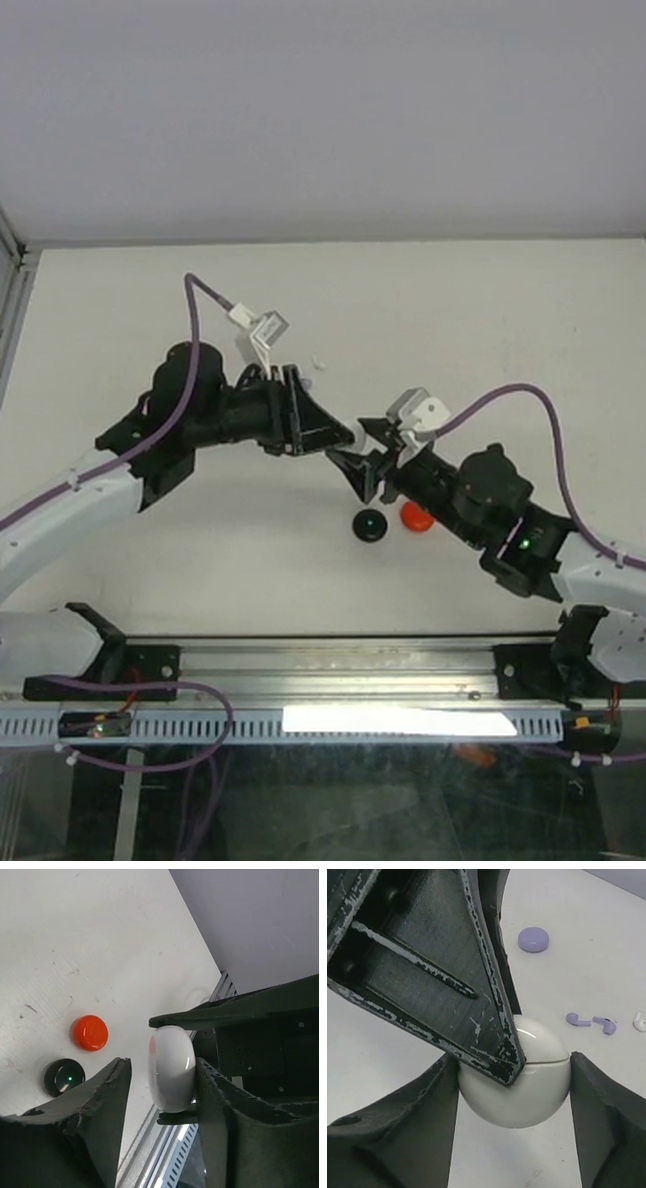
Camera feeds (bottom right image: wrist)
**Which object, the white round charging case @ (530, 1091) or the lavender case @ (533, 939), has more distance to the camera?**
lavender case

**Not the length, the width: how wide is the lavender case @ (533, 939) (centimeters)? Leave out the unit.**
4.9

